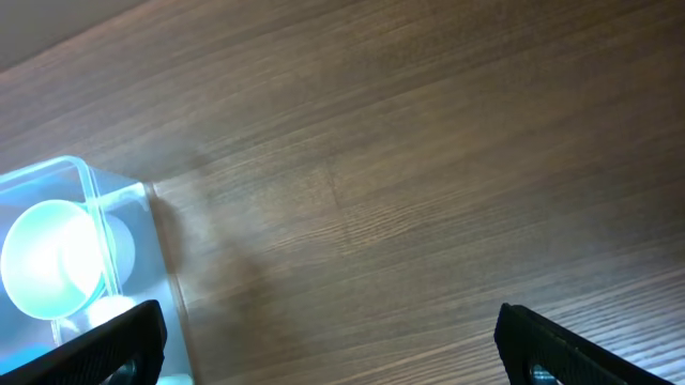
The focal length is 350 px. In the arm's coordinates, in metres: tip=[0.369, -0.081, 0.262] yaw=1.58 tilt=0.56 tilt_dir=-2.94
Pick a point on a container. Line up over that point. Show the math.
Container: at (79, 242)
Going straight down, the gripper lands at: (371, 254)
Gap right in the picture ≈ -0.327 m
Gap up in the picture ≈ 0.008 m
Picture right, in the arm's axes = (cos(yaw), sin(yaw)) = (cos(1.58), sin(1.58)) = (-0.009, 1.000)
Picture up, in the arm's axes = (-sin(yaw), cos(yaw)) = (-1.000, -0.009)
Move = gap right × picture right + gap up × picture up = -0.327 × (-0.009, 1.000) + 0.008 × (-1.000, -0.009) = (-0.005, -0.327) m
New position = tip + move = (0.369, -0.081) + (-0.005, -0.327) = (0.364, -0.408) m
Length of the move = √((-0.005)² + (-0.327)²) = 0.327 m
Lined up before the move (within 0.02 m)? 0.327 ≥ 0.02, so no
